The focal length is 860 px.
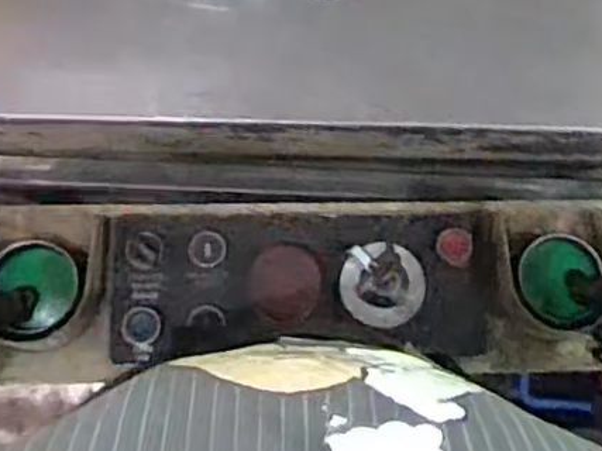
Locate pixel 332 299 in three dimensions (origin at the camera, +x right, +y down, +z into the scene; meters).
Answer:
(0.027, 0.059, 0.704)

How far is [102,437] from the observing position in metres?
0.332

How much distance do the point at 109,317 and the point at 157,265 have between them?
2.17 inches

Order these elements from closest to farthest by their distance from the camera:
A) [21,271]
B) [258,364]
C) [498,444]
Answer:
[498,444]
[258,364]
[21,271]

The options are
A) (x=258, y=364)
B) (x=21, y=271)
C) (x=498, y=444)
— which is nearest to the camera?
(x=498, y=444)

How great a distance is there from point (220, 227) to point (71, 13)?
8.17 inches

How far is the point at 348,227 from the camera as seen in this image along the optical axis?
712mm

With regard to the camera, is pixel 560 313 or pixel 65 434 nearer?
pixel 65 434

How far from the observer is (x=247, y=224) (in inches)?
27.86

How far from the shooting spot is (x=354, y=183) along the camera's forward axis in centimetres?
86.9

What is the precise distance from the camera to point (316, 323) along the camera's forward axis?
0.701m

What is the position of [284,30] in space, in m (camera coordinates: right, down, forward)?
(-0.011, -0.139, 0.600)

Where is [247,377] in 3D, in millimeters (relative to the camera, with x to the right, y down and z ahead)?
(-21, 62, 365)

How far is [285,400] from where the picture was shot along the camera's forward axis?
1.154 ft

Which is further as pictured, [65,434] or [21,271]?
[21,271]

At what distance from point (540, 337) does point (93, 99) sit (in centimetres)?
39.8

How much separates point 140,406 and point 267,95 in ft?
1.010

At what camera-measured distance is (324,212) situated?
715 millimetres

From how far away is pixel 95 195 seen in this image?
0.905m

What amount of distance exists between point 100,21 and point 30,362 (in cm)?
27.8

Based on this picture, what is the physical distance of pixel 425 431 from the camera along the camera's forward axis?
33.9 centimetres

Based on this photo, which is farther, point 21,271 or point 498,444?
point 21,271

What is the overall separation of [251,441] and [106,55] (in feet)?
1.141
